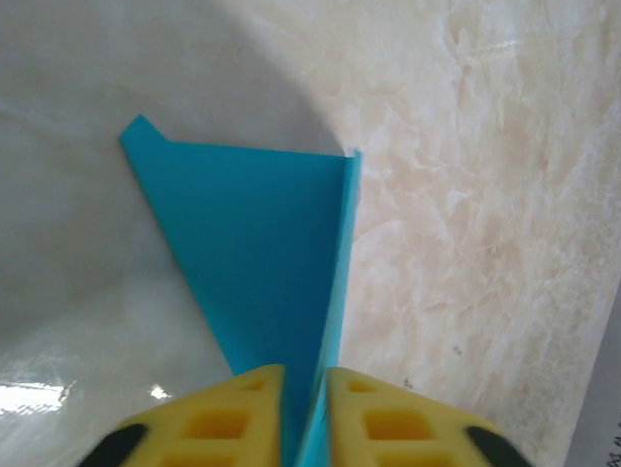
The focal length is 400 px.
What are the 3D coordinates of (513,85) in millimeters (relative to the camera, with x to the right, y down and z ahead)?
(122, -89, 240)

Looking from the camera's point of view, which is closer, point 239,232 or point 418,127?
point 239,232

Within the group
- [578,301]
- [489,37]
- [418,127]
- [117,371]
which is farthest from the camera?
[578,301]

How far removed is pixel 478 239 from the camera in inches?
9.77

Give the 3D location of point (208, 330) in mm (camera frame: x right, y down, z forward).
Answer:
(-34, 33, 133)

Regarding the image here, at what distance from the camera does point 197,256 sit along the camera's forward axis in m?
0.12

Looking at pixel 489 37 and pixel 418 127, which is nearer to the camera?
pixel 418 127

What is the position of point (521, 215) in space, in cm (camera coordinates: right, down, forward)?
(15.1, -1.3, 28.5)

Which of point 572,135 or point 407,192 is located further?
point 572,135

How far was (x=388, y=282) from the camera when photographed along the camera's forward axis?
19.5cm

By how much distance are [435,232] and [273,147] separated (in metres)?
0.12

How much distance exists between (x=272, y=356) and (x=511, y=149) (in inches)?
8.14

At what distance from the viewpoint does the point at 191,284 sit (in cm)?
12.4

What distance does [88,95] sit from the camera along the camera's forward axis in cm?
9.7

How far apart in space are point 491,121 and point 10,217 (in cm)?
23.2

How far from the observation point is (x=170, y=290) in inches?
4.76

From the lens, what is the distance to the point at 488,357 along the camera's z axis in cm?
29.7

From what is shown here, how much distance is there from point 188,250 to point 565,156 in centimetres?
32.3

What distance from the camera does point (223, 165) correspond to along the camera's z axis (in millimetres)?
123

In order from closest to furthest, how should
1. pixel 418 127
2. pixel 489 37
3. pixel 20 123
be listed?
1. pixel 20 123
2. pixel 418 127
3. pixel 489 37

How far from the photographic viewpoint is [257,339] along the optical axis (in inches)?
5.44

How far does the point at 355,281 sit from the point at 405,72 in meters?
0.09
